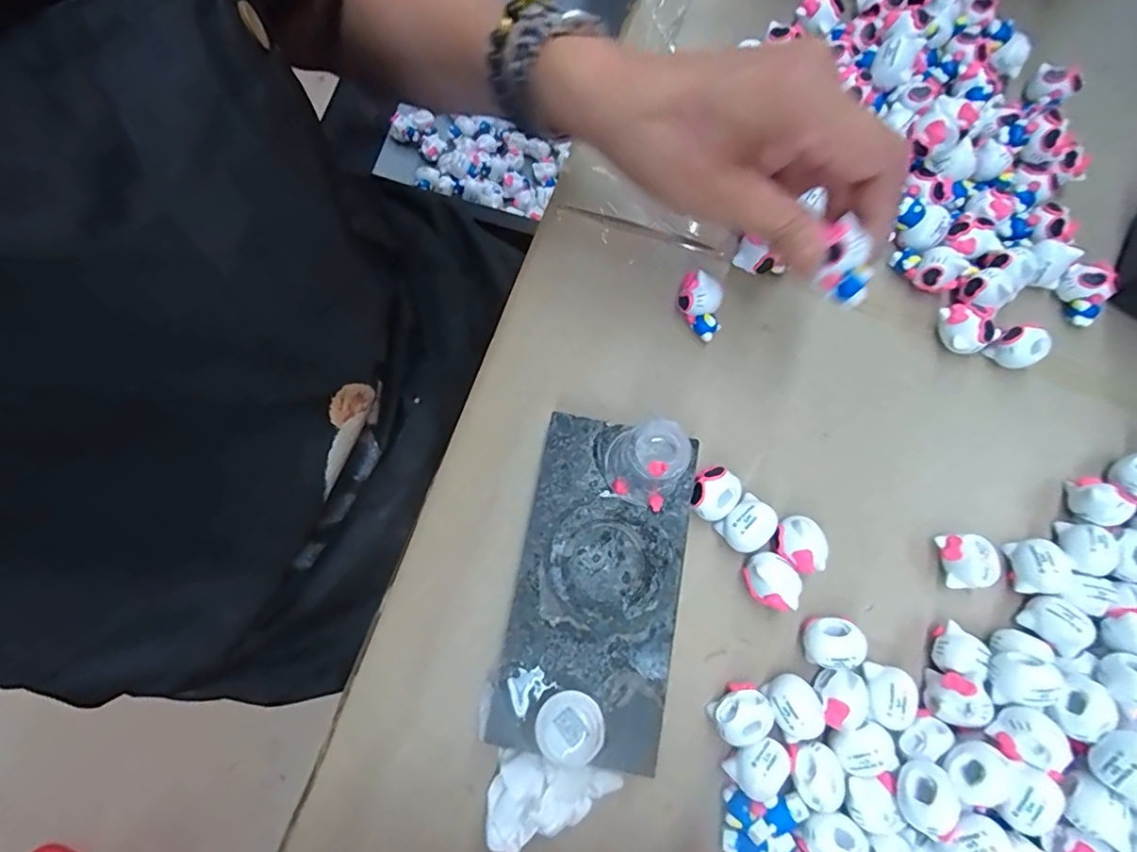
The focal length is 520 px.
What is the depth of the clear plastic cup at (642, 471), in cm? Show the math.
Edge pixels: (670, 420), (620, 497)
Physical size: about 4.1 cm
Size in the image = sqrt((670 - 620)^2 + (497 - 420)^2) = 92 px
Depth = focal length * physical size / size in the image = 520 * 4.1 / 92 = 23.2 cm
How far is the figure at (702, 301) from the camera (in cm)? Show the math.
Edge pixels: (704, 270), (697, 336)
Physical size: about 3.4 cm
Size in the image = sqrt((704 - 697)^2 + (336 - 270)^2) = 66 px
Depth = focal length * physical size / size in the image = 520 * 3.4 / 66 = 26.8 cm
